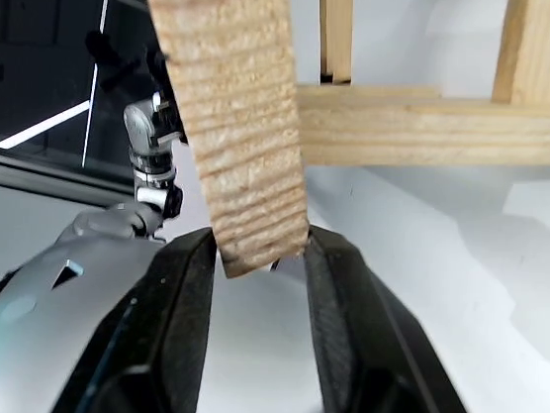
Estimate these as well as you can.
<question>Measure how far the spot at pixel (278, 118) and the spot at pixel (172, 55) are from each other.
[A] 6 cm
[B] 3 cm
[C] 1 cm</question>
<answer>B</answer>
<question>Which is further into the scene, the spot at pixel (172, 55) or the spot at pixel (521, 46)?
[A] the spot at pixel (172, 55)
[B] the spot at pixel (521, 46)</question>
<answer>B</answer>
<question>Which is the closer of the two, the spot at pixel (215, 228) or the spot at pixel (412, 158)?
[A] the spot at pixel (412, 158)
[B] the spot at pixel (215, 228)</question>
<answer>B</answer>
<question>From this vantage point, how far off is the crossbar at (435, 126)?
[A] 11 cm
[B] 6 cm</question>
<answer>A</answer>
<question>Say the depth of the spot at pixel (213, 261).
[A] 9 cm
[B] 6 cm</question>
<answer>A</answer>
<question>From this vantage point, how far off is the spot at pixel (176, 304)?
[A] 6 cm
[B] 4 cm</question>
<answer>A</answer>
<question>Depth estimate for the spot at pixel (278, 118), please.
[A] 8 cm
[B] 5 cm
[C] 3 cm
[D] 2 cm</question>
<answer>A</answer>
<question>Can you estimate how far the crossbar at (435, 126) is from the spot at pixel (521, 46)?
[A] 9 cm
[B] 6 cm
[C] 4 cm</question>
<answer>C</answer>
